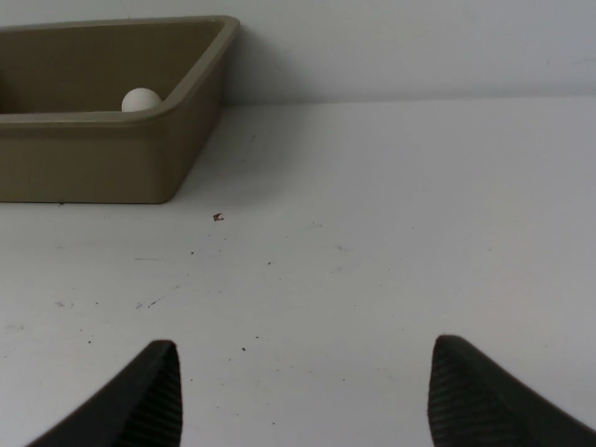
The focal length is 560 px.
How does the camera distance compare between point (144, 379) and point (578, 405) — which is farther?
point (578, 405)

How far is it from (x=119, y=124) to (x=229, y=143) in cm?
16.1

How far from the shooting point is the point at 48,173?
1.439 feet

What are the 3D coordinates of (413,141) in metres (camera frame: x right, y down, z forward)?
(0.102, -0.072, 0.503)

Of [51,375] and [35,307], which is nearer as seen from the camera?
[51,375]

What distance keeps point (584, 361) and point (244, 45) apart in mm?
421

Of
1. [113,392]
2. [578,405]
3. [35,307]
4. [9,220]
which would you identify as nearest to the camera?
[113,392]

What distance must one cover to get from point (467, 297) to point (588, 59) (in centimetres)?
31.9

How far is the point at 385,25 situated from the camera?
53.9cm

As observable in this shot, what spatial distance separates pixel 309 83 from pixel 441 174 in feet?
0.64

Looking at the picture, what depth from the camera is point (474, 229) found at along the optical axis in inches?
15.54

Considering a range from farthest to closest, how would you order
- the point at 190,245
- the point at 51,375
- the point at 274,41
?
the point at 274,41
the point at 190,245
the point at 51,375

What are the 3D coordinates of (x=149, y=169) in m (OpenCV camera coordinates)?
(-0.112, -0.041, 0.424)

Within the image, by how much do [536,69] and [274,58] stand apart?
9.90 inches

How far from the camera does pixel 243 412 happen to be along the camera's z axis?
0.29m

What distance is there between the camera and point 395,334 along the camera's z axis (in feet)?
1.06

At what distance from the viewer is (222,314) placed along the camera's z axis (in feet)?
1.14

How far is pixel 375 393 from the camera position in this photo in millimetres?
292

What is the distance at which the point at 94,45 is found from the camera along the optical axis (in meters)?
0.57

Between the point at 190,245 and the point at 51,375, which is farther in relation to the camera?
the point at 190,245

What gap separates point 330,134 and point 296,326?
0.25 m

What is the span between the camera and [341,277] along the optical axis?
36.6 centimetres

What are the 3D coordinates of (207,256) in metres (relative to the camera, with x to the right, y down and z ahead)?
(-0.064, 0.023, 0.396)
